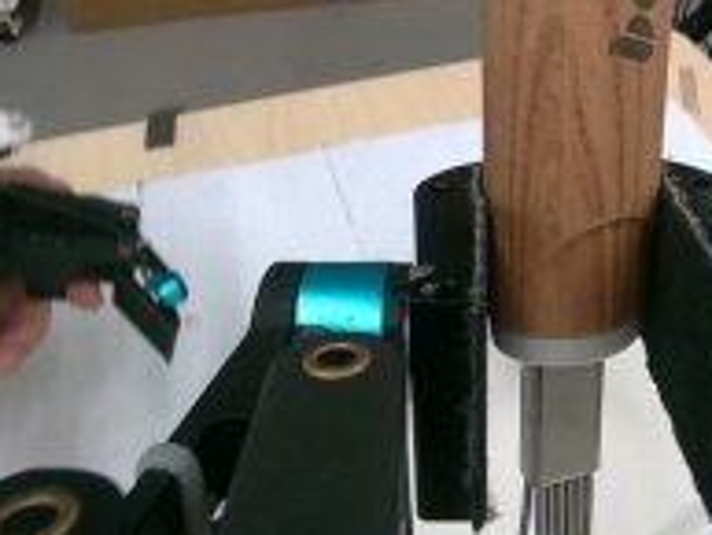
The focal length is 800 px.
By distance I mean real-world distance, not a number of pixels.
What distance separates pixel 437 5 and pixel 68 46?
869 millimetres

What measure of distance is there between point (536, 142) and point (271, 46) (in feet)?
6.108

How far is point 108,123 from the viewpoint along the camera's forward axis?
169.1 centimetres

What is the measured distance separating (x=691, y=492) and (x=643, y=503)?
2.3 centimetres

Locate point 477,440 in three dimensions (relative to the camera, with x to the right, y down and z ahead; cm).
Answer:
(1.3, 1.8, 8.3)

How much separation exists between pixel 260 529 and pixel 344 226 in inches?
18.00

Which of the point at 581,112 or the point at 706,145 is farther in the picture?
the point at 706,145

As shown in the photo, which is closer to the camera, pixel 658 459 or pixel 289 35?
pixel 658 459

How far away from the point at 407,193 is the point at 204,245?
13.1 centimetres

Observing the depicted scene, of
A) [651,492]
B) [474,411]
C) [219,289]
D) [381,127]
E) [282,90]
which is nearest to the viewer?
[474,411]

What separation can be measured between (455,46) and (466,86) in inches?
49.48

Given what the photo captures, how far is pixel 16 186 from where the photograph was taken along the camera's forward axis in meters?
0.368

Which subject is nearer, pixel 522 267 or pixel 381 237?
pixel 522 267

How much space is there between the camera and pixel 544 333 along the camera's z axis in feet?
0.318

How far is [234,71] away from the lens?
71.03 inches

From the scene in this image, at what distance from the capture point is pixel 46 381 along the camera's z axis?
449 mm

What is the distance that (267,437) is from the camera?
63 mm

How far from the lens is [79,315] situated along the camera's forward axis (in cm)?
48.1

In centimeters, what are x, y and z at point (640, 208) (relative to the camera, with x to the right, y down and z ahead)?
(3.4, -0.7, 9.1)

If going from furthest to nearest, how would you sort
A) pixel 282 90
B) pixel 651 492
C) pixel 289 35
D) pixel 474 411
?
pixel 289 35 → pixel 282 90 → pixel 651 492 → pixel 474 411

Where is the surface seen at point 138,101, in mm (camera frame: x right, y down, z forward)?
(-447, -352, 1745)

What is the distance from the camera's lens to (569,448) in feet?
0.355

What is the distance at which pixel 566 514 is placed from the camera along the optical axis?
0.371 feet
